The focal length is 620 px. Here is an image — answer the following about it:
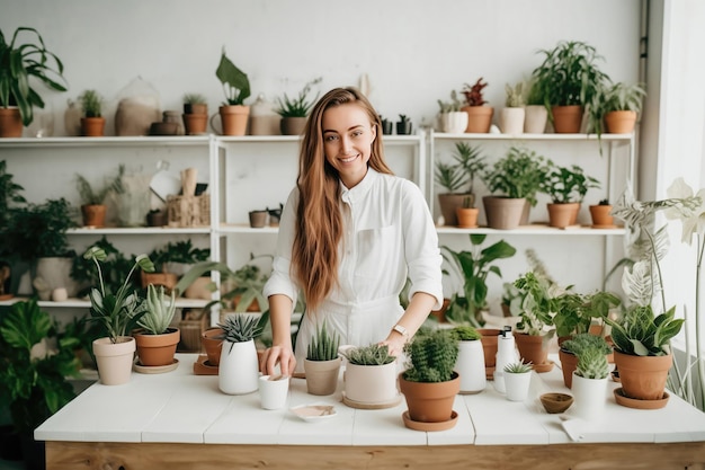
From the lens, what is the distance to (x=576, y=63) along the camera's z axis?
3.58 metres

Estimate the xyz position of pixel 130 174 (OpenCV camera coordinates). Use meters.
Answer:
(-1.44, -0.39, 4.03)

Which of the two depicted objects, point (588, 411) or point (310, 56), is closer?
point (588, 411)

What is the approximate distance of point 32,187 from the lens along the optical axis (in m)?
4.05

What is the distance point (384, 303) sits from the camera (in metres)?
2.15

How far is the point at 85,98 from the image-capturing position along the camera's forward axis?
12.6 ft

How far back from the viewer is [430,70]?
389 centimetres

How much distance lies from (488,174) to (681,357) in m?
1.47

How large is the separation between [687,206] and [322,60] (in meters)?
2.57

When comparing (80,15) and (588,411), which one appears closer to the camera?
(588,411)

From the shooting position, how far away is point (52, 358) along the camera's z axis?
10.0 ft

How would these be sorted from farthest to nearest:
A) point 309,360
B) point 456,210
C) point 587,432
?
point 456,210
point 309,360
point 587,432

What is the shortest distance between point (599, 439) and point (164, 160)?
3308 mm

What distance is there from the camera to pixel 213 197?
3.68 m

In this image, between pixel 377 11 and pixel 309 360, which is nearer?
pixel 309 360

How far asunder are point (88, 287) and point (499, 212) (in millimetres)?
2566

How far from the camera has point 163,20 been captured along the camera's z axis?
395 cm

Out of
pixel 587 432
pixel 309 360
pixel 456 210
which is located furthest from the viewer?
pixel 456 210

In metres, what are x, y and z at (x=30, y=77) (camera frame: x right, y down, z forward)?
(-2.06, -1.01, 4.01)

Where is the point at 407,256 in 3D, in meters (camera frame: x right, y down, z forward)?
(0.18, 0.07, 2.05)

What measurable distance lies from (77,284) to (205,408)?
272 centimetres

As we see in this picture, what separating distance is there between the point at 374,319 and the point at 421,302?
12.4 inches

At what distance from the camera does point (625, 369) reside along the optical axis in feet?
5.14
